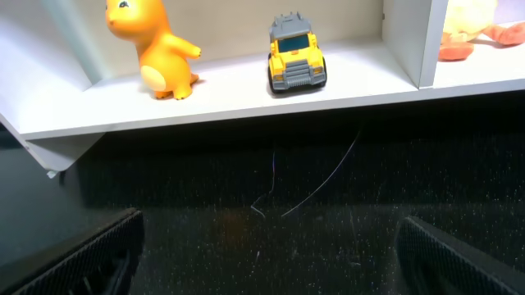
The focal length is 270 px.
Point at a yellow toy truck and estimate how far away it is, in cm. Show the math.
Location: (296, 60)
Edges: (269, 55), (318, 48)
Apparent size = sqrt((318 - 269)^2 + (55 - 48)^2) = 49 px
Physical size: about 5.2 cm
Depth = focal length * physical size / apparent size = 270 * 5.2 / 49 = 28.7 cm
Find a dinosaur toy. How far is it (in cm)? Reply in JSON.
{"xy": [137, 23], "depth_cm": 29.2}
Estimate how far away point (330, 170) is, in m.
0.324
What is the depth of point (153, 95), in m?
0.396
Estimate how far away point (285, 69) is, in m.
0.276
